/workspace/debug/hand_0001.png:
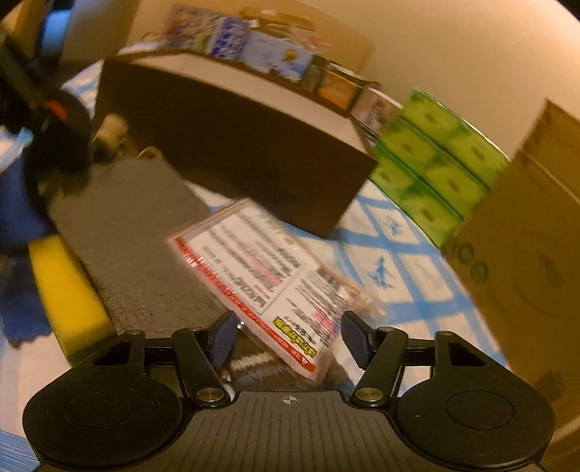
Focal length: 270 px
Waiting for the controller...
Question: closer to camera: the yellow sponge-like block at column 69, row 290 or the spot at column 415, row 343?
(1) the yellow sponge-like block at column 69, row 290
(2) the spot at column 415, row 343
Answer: 2

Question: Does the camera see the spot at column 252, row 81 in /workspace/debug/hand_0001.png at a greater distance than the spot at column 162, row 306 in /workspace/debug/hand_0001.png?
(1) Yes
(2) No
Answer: 1

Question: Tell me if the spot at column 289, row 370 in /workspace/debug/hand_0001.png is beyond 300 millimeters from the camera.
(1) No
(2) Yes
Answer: 1

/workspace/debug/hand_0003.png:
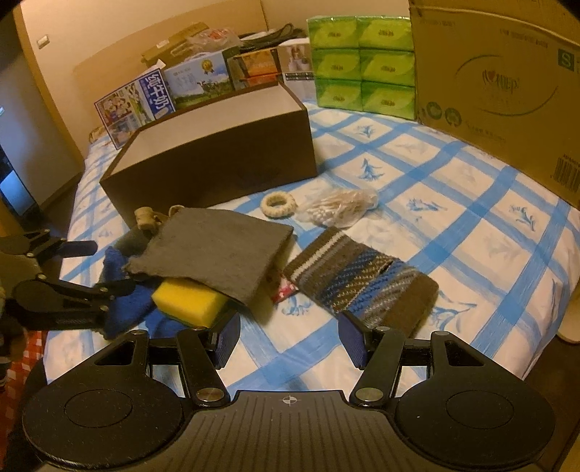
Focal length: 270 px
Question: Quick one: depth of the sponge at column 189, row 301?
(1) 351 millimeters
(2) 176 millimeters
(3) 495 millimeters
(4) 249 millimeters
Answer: 4

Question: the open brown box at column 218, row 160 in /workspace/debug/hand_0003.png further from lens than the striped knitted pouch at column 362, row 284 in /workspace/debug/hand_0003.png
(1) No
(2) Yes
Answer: 2

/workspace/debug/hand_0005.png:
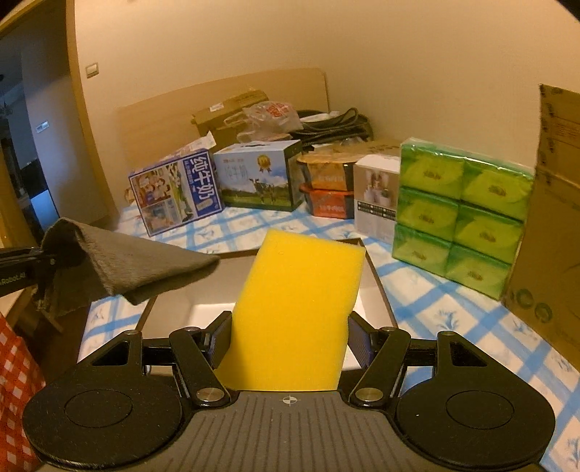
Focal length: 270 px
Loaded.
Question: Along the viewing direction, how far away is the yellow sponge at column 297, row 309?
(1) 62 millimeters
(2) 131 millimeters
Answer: 2

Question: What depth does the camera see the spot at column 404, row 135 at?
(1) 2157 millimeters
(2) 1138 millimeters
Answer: 2

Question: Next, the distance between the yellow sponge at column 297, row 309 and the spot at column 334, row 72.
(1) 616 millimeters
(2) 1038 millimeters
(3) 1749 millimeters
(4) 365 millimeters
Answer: 3

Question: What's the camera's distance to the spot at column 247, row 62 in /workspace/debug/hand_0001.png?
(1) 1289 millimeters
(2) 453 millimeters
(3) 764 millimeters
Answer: 3

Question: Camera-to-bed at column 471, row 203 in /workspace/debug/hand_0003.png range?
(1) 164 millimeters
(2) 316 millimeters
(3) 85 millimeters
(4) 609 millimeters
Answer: 2

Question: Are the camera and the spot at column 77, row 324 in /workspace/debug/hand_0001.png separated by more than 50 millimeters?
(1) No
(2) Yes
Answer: 2

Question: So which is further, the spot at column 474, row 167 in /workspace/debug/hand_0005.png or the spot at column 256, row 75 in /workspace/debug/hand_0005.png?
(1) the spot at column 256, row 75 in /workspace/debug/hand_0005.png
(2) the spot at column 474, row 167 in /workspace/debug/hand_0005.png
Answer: 1

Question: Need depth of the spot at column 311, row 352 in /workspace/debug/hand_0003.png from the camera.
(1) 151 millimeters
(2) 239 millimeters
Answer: 2

